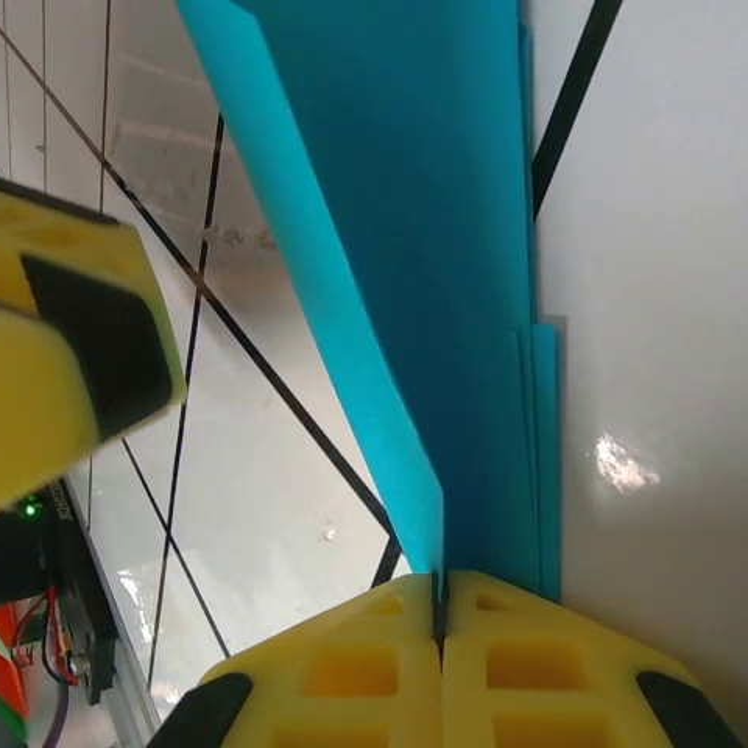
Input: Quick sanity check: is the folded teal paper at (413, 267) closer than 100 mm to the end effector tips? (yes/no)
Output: Yes.
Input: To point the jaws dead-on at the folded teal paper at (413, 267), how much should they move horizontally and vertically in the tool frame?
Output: 4 mm left and 49 mm up.
